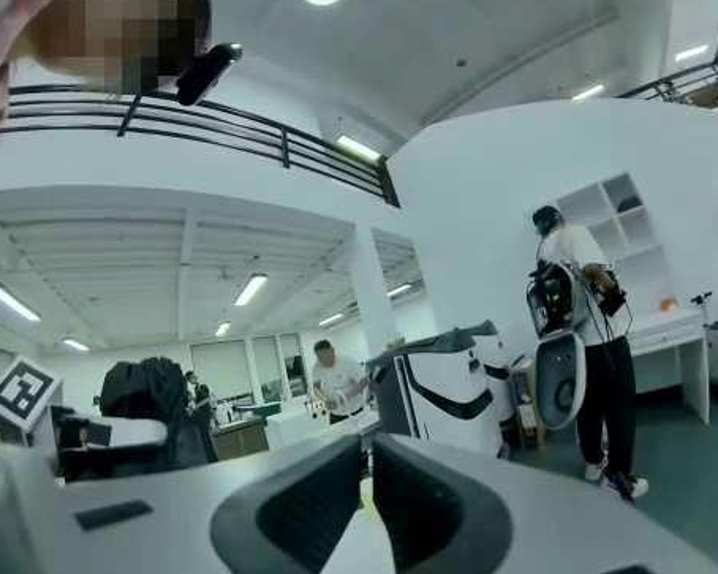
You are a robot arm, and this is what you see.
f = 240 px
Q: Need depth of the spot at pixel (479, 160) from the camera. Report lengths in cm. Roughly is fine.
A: 237 centimeters.
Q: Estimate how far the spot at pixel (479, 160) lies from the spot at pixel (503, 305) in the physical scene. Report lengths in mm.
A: 1616 millimeters.
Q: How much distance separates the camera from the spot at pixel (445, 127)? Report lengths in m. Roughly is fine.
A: 2.70 meters.
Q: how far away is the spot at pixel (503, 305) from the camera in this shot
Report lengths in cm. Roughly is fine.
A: 214 centimeters.
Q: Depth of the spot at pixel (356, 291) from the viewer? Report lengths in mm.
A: 2405 millimeters.
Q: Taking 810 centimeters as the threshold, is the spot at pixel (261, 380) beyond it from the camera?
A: No.
